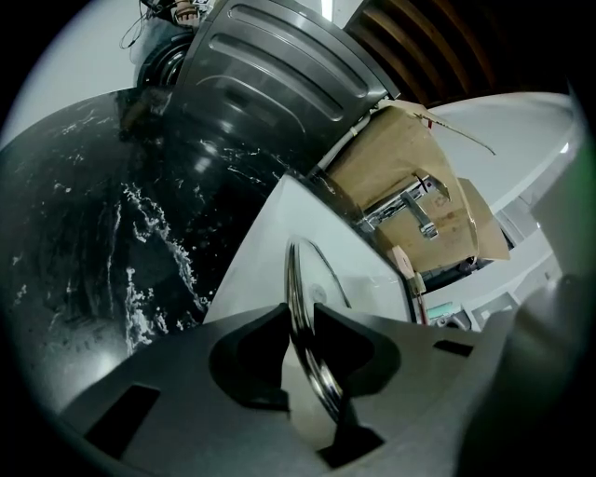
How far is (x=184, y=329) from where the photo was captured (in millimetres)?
45

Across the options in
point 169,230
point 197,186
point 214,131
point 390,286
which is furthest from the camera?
point 390,286

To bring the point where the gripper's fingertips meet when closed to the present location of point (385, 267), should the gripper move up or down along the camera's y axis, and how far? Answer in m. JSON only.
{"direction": "down", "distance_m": 0.029}

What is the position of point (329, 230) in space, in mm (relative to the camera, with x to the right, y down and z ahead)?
(63, -13, 283)

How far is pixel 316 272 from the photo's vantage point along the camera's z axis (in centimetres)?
34.1

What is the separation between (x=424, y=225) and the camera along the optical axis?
178 millimetres

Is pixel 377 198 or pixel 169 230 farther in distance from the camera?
pixel 377 198

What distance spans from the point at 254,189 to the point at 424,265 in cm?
63.8

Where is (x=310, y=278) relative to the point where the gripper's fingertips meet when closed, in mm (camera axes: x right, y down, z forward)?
(21, 45, 217)

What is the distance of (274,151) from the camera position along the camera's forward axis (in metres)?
0.19

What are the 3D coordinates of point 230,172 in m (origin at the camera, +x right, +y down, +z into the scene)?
(-0.061, -0.058, 0.112)

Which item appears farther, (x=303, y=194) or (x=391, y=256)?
(x=391, y=256)

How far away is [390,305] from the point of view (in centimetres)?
32.5

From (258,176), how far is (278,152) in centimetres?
9.9

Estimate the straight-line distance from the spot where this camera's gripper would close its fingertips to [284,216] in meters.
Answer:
0.19

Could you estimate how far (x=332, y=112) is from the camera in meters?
0.30

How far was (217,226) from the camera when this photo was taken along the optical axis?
0.08 meters

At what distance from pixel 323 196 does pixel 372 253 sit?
191 millimetres

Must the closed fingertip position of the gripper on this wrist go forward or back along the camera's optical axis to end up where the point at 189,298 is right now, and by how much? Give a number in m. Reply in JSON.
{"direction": "back", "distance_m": 0.057}

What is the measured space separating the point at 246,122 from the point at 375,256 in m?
0.39

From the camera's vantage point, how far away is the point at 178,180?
7.6cm

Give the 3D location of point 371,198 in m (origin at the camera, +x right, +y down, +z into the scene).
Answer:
(0.187, -0.099, 0.332)

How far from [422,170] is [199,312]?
0.41 m

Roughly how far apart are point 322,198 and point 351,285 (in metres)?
0.27

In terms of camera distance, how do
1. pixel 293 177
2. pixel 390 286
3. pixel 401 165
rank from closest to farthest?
pixel 293 177
pixel 401 165
pixel 390 286

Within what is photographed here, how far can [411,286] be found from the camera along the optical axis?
1.157ft

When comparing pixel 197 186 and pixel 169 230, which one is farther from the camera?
pixel 197 186
